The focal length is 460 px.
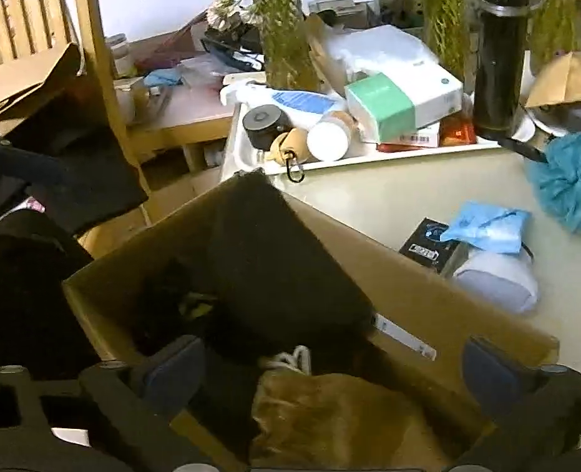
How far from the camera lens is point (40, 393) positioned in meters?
0.08

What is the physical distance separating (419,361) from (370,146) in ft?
1.26

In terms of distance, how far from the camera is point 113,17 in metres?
1.14

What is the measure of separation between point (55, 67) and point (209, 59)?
1.364 ft

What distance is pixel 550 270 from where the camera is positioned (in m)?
0.44

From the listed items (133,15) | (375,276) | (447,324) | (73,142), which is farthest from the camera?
(133,15)

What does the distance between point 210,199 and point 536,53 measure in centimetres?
67.8

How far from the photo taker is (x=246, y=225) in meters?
0.32

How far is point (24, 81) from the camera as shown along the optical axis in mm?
596

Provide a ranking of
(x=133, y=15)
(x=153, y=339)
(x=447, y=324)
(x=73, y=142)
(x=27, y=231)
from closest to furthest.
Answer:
(x=27, y=231)
(x=447, y=324)
(x=153, y=339)
(x=73, y=142)
(x=133, y=15)

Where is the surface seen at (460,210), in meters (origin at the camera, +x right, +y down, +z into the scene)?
(0.188, -0.028, 0.497)

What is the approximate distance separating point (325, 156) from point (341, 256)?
1.010 ft

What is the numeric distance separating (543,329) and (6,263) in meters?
0.43

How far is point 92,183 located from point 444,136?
0.54 meters

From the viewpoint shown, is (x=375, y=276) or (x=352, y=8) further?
(x=352, y=8)

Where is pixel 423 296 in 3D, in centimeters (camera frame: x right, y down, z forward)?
(7.8, 3.6, 26.8)

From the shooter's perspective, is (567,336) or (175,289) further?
(567,336)

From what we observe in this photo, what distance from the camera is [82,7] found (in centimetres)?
66.7

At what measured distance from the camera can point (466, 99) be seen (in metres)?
0.62

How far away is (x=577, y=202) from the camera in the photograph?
43.1 centimetres

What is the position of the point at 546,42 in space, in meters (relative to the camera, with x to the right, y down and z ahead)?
(0.439, -0.339, 0.675)

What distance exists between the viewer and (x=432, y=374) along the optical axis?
0.29m

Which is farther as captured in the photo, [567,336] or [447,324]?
[567,336]
